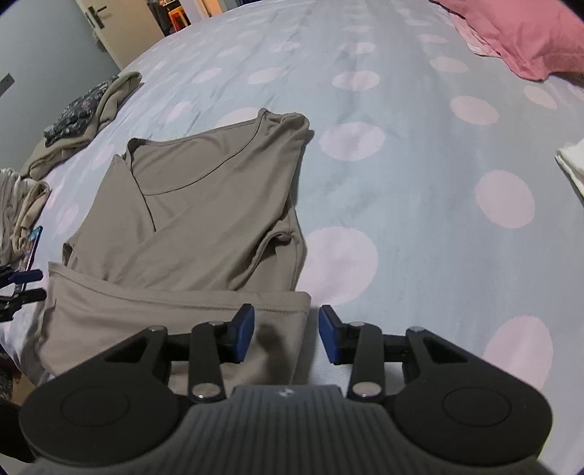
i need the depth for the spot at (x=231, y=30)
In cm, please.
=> Approx. 70.4 cm.
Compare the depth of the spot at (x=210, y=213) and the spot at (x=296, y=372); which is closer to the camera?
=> The spot at (x=296, y=372).
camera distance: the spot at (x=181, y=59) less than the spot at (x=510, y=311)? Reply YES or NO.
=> NO.
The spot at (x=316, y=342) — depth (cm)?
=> Approx. 17.0 cm.
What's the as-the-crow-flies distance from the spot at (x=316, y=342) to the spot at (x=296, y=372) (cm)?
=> Approx. 2.4 cm.
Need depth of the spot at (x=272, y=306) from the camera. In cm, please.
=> Approx. 17.1 cm.
